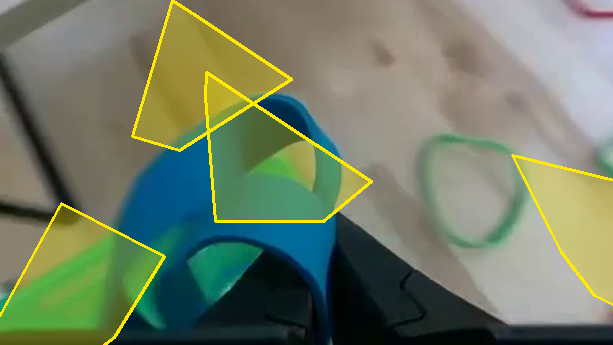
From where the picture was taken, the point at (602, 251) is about 24.0 centimetres away.
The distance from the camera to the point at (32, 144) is 26.5 centimetres.
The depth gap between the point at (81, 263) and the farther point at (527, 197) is 5.8 centimetres.
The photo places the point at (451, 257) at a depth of 24.1 centimetres.
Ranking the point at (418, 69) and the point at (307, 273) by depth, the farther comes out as the point at (418, 69).
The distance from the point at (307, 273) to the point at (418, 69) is 22.1 centimetres.
